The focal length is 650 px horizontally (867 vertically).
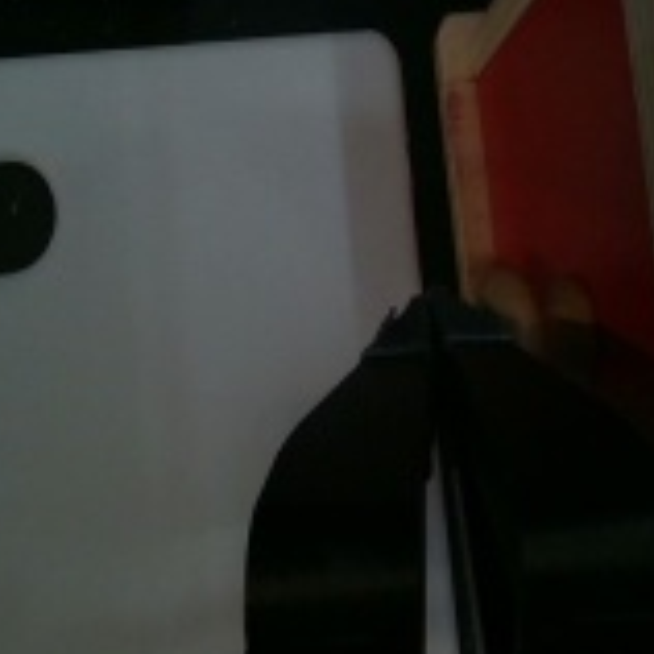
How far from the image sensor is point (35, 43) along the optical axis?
6.95 inches

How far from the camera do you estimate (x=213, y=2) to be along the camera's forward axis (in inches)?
7.23

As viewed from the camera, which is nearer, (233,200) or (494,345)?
(494,345)

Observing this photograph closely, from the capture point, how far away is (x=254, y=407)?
0.18 m

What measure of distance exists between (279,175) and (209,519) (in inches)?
2.82

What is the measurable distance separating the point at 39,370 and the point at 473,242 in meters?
0.12

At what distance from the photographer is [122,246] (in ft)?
0.58

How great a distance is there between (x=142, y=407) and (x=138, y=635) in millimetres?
43

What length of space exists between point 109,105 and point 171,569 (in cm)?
9.3

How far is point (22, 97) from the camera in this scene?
0.17 m

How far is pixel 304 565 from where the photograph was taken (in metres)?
0.07

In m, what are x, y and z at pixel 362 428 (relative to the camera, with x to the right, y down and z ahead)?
(0.005, 0.010, 0.090)

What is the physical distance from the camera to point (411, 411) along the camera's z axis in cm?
9.4

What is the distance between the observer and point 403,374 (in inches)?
4.11

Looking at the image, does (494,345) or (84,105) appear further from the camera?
(84,105)

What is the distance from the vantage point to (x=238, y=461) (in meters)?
0.18

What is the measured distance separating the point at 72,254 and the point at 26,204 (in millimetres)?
15

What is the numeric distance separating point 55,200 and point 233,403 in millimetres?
61

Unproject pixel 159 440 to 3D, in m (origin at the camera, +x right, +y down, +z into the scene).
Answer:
(-0.043, 0.022, 0.176)

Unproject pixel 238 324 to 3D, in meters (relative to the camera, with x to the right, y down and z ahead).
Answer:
(-0.024, -0.001, 0.180)

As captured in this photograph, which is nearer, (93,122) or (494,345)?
(494,345)
